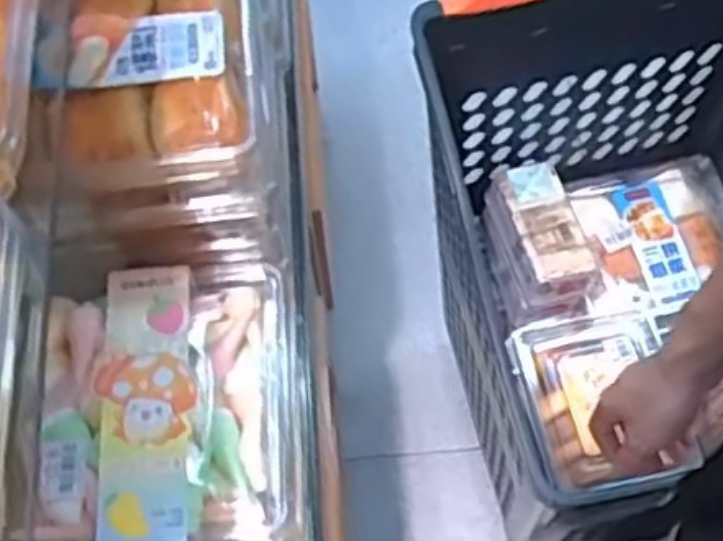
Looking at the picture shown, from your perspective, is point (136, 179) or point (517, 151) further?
point (517, 151)

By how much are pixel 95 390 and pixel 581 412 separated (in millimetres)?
471

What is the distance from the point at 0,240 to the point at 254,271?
1.019 feet

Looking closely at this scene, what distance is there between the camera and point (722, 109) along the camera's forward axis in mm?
1046

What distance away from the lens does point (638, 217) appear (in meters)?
1.066

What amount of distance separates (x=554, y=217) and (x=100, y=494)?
1.821 feet

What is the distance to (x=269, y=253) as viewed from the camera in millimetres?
748

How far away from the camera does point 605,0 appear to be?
0.882 metres

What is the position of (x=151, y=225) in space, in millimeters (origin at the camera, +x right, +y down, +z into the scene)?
(-150, -32, 700)

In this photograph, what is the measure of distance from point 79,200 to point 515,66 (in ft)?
1.493

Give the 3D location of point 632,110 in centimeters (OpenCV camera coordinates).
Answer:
(28.6, -16.9, 101.4)

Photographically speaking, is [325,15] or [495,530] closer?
[495,530]

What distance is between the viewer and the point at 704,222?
42.24 inches

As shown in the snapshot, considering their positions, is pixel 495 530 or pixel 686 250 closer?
pixel 686 250

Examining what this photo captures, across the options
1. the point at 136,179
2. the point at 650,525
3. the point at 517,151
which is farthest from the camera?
the point at 517,151

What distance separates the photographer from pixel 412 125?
1530 mm

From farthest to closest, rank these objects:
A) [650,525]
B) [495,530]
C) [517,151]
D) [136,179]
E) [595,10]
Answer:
1. [495,530]
2. [517,151]
3. [595,10]
4. [136,179]
5. [650,525]

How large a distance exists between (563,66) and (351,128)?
0.610m

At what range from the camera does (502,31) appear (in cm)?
88.3

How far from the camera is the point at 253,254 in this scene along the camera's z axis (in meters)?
0.729

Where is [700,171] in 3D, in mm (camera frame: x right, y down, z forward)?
(389, -114, 1095)

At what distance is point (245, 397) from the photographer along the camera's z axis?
0.687 meters

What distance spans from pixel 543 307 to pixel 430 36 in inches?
12.30
